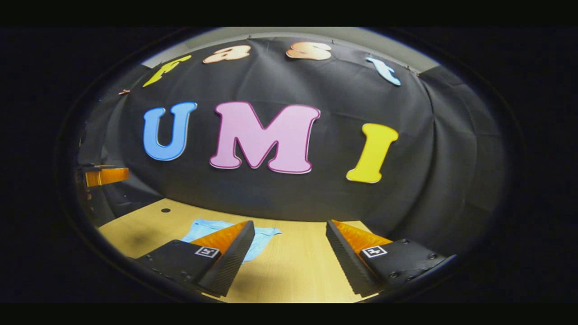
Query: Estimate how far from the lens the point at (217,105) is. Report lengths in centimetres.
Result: Estimated at 36.2 centimetres.
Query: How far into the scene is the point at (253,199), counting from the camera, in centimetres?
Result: 54.0 centimetres or so.
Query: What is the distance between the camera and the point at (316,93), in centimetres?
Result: Roughly 35.3 centimetres from the viewpoint.
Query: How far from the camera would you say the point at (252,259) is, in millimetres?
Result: 332 millimetres.
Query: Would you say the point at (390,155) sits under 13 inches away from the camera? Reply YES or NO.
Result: NO.
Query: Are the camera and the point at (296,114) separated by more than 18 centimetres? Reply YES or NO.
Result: YES.
